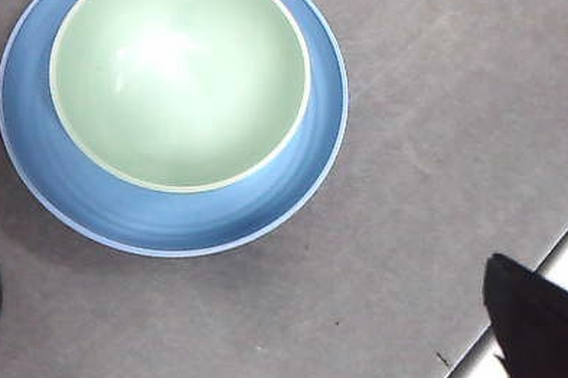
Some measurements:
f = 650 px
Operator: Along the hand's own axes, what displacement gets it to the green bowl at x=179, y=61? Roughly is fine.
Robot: 42 millimetres left; 37 millimetres down; 286 millimetres forward
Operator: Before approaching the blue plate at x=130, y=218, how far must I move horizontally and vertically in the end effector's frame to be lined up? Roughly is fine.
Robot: 65 millimetres left; 108 millimetres down
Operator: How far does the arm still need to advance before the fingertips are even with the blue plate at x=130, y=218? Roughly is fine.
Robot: 215 millimetres
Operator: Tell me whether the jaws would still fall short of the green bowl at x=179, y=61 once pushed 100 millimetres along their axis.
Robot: yes
